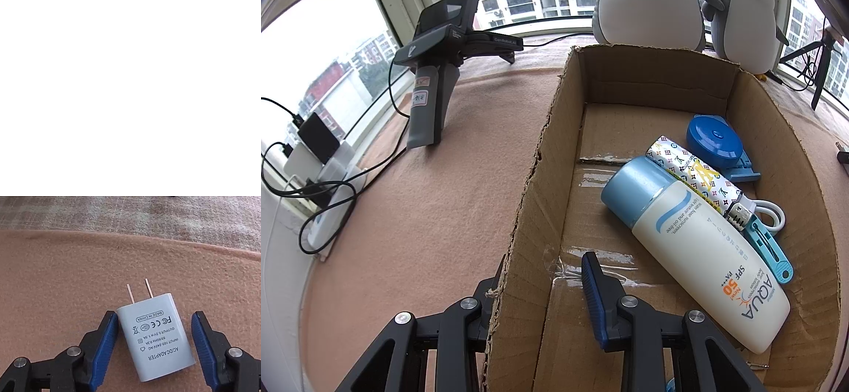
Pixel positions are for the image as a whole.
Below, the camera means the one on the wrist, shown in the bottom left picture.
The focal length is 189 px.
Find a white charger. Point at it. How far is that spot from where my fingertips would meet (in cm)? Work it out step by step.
Where the fingertips would meet: pixel (155, 318), depth ≈ 12.9 cm
White charger: pixel (158, 340), depth ≈ 10.2 cm
Forward = object depth − fingertip depth = 10.2 − 12.9 = -2.7 cm
Right of the fingertips ≈ 0.1 cm
Down from the fingertips ≈ 0.5 cm
Distance = √(forward² + right² + down²) = √((-2.7)² + 0.1² + 0.5²) = 2.7 cm
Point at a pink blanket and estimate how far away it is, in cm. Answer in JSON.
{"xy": [31, 286], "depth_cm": 13.3}
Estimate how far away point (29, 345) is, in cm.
11.3
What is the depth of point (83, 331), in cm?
12.2
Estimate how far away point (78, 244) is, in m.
0.153
